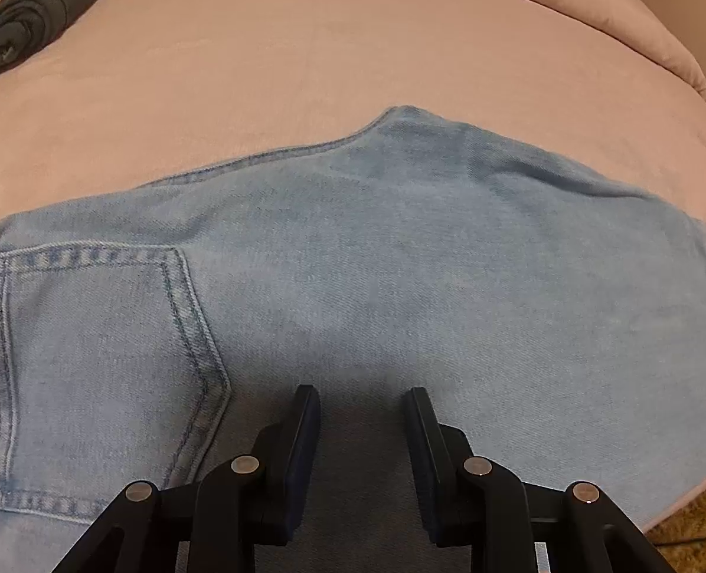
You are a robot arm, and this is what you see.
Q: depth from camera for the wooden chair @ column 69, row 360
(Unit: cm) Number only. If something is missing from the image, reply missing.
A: missing
